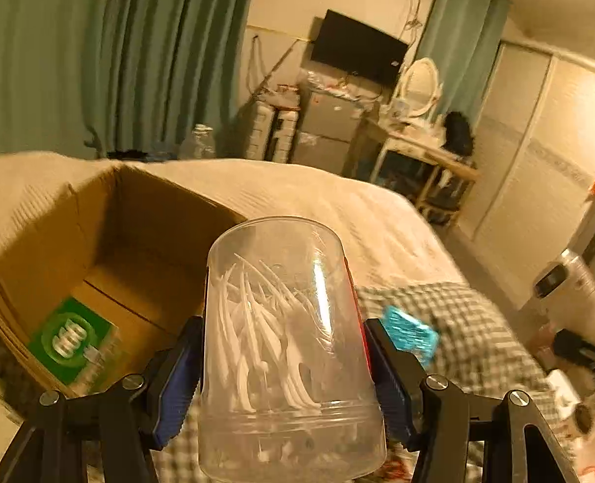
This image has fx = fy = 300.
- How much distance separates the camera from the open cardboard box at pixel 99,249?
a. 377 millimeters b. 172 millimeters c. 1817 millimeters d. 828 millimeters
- a
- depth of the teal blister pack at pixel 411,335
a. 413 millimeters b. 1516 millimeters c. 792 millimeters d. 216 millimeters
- a
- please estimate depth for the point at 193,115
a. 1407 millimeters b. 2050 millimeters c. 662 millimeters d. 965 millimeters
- b
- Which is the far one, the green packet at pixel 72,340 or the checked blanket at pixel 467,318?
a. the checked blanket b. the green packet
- a
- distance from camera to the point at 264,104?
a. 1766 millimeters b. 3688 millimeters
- a
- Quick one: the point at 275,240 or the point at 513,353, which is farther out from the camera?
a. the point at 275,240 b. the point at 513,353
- b
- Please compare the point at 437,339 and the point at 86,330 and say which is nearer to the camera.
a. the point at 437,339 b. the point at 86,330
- b
